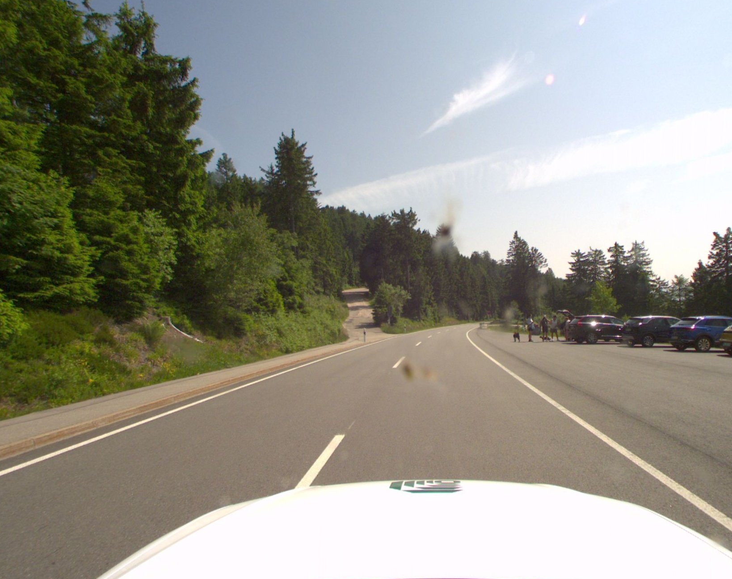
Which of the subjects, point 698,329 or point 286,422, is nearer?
point 286,422

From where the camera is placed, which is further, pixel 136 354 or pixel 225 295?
pixel 225 295

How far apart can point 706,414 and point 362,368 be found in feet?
31.0

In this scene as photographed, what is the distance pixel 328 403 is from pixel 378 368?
5.72 meters

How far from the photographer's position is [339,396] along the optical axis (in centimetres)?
868

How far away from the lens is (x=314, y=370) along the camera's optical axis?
1371cm

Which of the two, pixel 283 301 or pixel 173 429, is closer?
pixel 173 429

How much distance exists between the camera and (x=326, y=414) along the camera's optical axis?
7066 millimetres

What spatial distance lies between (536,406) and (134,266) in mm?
13761

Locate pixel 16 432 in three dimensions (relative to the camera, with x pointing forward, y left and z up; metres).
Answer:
(6.62, 4.81, -2.00)

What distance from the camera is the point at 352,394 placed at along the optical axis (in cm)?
888

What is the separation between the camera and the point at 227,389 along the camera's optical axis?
35.0 ft

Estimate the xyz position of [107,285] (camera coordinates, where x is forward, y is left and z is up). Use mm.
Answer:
(14766, 7943, 61)

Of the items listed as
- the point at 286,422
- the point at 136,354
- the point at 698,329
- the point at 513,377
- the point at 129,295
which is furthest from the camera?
the point at 698,329

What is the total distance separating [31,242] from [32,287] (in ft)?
3.87

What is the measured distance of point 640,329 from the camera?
20.1 metres

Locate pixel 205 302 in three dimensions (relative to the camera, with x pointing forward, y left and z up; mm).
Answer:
(20500, 7016, -643)

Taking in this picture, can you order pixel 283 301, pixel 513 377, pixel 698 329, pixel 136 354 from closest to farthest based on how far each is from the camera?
pixel 513 377
pixel 136 354
pixel 698 329
pixel 283 301

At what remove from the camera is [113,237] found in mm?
15352

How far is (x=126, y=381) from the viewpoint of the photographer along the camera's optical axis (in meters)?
11.7

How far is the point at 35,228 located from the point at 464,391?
11.4 m

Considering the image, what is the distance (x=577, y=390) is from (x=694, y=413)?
247 cm

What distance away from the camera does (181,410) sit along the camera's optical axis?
8081 millimetres
